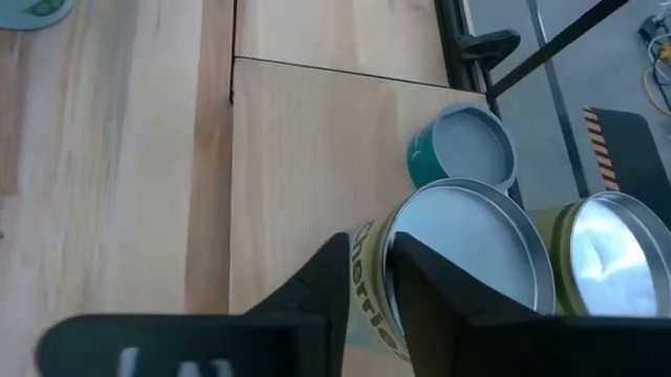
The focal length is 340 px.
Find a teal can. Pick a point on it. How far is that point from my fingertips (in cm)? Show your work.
Where the fingertips would meet: at (374, 250), depth ≈ 10.9 cm
Teal can: at (463, 152), depth ≈ 21.9 cm
Forward = object depth − fingertip depth = 21.9 − 10.9 = 11.0 cm
Right of the fingertips ≈ 6.8 cm
Down from the fingertips ≈ -4.4 cm
Total distance = √(forward² + right² + down²) = √(11.0² + 6.8² + (-4.4)²) = 13.7 cm
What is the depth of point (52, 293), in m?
0.19
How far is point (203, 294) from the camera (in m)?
0.21
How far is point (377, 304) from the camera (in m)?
0.10
